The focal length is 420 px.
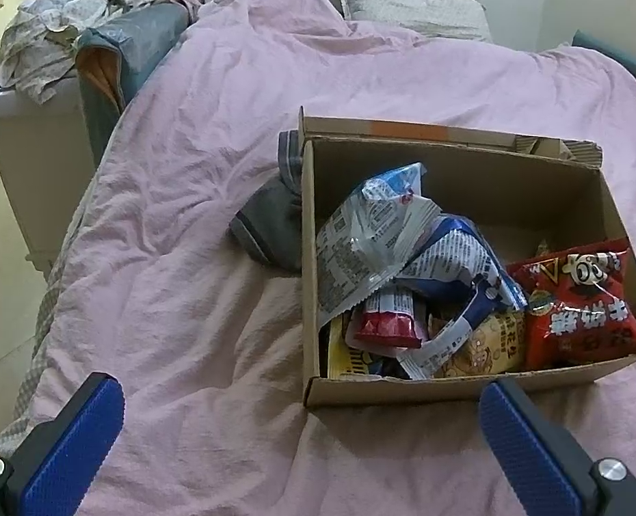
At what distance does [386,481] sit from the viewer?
9.87 inches

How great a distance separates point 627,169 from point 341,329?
70.2 centimetres

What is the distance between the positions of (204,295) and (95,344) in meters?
0.108

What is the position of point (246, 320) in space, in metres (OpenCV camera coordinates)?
(-0.061, 0.053, 0.355)

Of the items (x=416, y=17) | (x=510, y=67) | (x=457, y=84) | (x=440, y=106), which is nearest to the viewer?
(x=440, y=106)

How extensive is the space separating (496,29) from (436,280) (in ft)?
5.851

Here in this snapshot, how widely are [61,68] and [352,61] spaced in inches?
25.82

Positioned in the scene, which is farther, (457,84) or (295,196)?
(457,84)

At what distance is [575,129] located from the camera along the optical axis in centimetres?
74.9

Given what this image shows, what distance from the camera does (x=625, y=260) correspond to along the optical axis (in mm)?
263

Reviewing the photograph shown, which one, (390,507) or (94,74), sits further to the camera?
(94,74)

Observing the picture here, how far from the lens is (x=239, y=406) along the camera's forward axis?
0.286 metres

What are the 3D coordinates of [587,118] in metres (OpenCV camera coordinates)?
(0.641, -0.328, 0.812)

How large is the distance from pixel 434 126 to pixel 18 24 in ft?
2.718

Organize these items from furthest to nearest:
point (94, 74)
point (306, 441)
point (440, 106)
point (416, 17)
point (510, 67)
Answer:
1. point (416, 17)
2. point (510, 67)
3. point (440, 106)
4. point (94, 74)
5. point (306, 441)

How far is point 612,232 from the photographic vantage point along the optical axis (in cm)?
31.3

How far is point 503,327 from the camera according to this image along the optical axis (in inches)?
11.48

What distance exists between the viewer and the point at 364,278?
0.898 feet

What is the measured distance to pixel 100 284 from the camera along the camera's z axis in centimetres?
35.4

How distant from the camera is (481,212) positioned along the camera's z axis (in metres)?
0.390

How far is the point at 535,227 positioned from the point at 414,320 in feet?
0.732

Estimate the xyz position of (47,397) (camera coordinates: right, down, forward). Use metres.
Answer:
(-0.219, 0.114, 0.279)

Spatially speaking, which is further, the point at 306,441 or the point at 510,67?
the point at 510,67
